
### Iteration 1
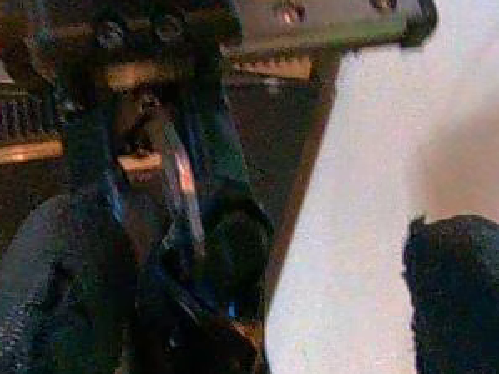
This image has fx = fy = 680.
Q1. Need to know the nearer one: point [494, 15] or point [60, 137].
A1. point [60, 137]

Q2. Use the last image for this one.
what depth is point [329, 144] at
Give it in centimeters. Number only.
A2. 72.4

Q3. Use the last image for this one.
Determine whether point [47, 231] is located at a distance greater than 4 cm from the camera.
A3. yes


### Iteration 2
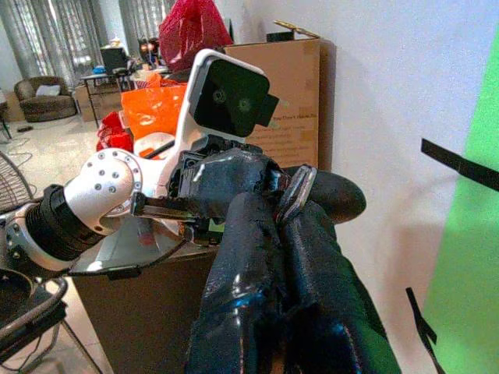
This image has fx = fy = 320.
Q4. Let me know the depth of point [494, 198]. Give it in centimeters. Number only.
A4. 30.0

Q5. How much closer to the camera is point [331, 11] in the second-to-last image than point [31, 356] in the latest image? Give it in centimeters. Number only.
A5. 97.9

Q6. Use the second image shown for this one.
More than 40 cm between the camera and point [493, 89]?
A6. no

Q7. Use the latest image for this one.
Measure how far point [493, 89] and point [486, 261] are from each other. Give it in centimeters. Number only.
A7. 16.9

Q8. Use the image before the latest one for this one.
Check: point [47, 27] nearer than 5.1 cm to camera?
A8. no

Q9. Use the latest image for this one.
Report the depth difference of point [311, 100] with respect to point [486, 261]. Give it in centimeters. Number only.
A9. 30.0

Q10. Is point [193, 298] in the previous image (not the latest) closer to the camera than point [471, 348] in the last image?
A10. yes

